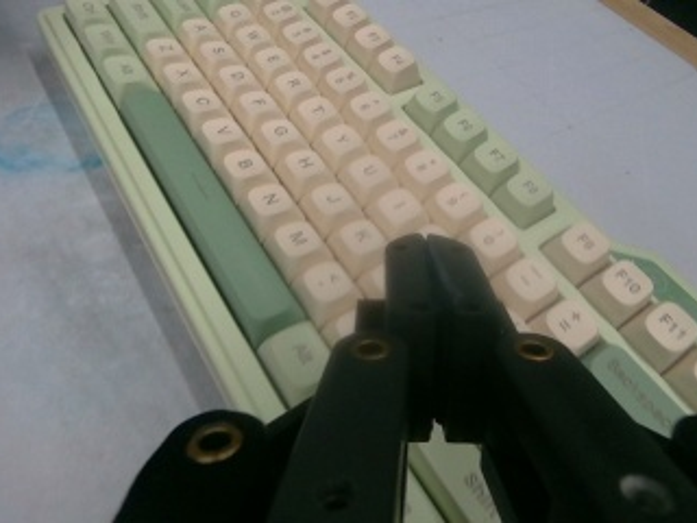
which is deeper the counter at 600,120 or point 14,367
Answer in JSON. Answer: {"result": "counter at 600,120"}
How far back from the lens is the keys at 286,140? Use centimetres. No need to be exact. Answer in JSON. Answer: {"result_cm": 18}
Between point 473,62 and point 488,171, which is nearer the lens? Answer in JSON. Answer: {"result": "point 488,171"}
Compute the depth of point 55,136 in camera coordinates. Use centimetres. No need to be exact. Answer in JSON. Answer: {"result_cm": 21}
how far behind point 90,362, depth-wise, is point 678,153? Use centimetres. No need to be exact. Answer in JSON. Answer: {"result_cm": 10}
